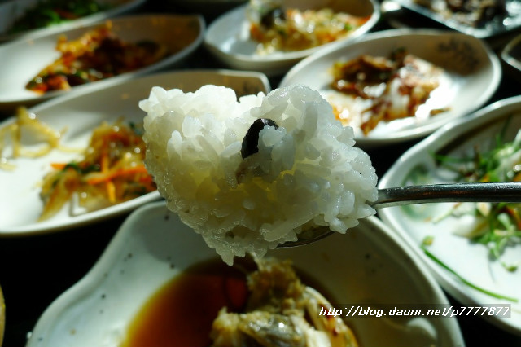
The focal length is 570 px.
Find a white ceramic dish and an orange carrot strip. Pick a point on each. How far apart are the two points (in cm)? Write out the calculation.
White ceramic dish: pixel (431, 47), depth ≈ 37.1 cm
Orange carrot strip: pixel (117, 174), depth ≈ 29.7 cm
Difference in the image plane ≈ 20.2 cm
Depth difference = 37.1 − 29.7 = 7.4 cm
Straight-line distance = √(difference in the image plane² + depth difference²) = √(20.2² + 7.4²) = 21.5 cm
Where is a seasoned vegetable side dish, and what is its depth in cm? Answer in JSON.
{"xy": [95, 60], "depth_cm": 39.8}
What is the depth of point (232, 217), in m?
0.198
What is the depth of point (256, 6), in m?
0.421
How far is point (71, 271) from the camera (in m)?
0.264
